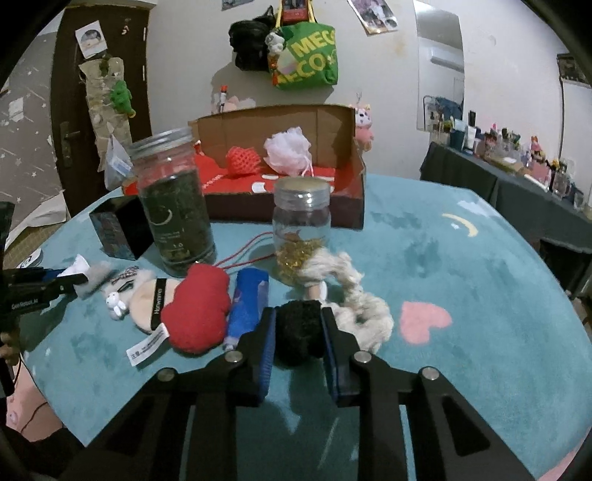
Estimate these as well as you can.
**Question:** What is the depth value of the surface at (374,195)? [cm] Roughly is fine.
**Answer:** 34 cm

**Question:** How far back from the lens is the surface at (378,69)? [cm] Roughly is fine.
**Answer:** 83 cm

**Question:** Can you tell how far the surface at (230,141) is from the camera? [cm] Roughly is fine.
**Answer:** 45 cm

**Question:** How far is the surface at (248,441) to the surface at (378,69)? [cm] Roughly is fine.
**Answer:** 139 cm

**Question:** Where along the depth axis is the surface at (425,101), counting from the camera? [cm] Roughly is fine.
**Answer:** 87 cm

